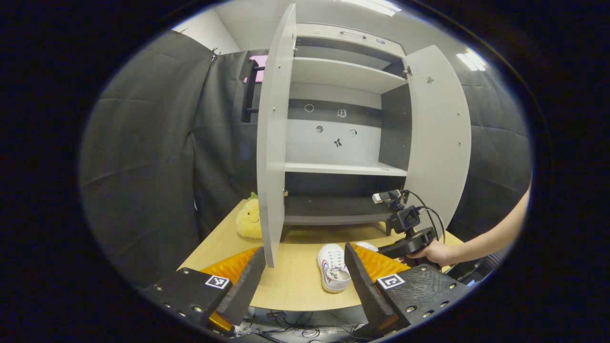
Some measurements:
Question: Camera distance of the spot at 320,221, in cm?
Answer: around 51.6 centimeters

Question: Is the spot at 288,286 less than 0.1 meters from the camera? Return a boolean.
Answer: false

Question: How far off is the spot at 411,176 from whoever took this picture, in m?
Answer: around 0.485 meters

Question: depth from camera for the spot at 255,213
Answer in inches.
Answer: around 21.3 inches

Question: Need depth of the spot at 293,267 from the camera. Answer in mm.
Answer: around 427 millimeters

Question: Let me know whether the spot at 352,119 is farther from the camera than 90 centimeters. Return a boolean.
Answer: false

